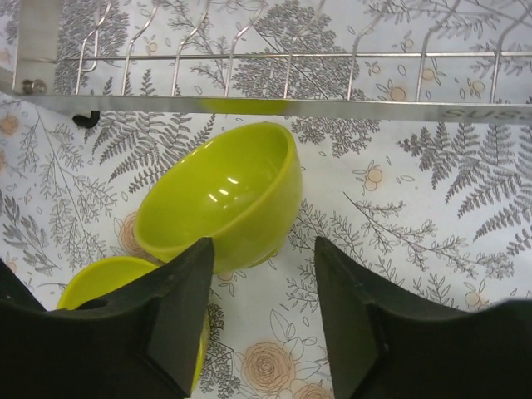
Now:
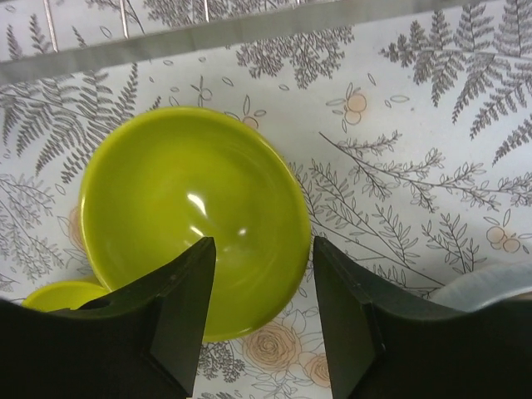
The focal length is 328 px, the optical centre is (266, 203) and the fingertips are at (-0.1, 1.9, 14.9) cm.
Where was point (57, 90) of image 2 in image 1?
[148, 122]
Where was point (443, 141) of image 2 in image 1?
[437, 216]
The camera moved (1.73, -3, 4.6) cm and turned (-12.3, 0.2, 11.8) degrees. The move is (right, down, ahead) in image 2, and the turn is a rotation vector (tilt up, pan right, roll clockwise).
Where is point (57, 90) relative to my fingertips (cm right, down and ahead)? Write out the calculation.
Same point in image 1: (148, 122)
Lens distortion: small
Corrected for the turn = (148, 122) rotated by (12.3, -0.2, -11.8) degrees = (115, 71)
Shift in x = 115 − 57 = 58 px
Pixels from centre = 115 − 266 = -151 px
Depth = (focal length × move right − pixels from centre × move ahead) ÷ shift = (328 × 1.73 − (-151) × 4.6) ÷ 58 = (567.44 − (-694.6)) ÷ 58 = 1262.04 ÷ 58 = 21.8 cm
Right of the camera ≈ -14.1 cm
Down from the camera ≈ -7.6 cm
From the fingertips = (right, down, depth) − fingertips = (-14.1, -7.6, 21.8) − (-0.1, 1.9, 14.9) = (-14.0, -9.5, 6.9) cm
Between the fingers? no
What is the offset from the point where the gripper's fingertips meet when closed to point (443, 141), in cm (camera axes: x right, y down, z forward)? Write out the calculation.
Same point in image 1: (437, 216)
Lens distortion: small
Corrected for the turn = (437, 216) rotated by (12.3, -0.2, -11.8) degrees = (432, 109)
Shift in y = 109 − 141 = -32 px
Pixels from centre = 109 − 203 = -94 px
Depth = (focal length × move down − pixels from centre × move ahead) ÷ shift = (328 × (-3) − (-94) × 4.6) ÷ (-32) = (-984 − (-432.4)) ÷ (-32) = -551.6 ÷ (-32) = 17.2 cm
Right of the camera = (x − centre x) × depth ÷ focal length = (443 − 266) × 17.2 ÷ 328 = 9.3 cm
Down from the camera = (y − centre y) × depth ÷ focal length = (141 − 203) × 17.2 ÷ 328 = -3.3 cm
From the fingertips = (right, down, depth) − fingertips = (9.3, -3.3, 17.2) − (-0.1, 1.9, 14.9) = (9.4, -5.2, 2.3) cm
Between the fingers? no
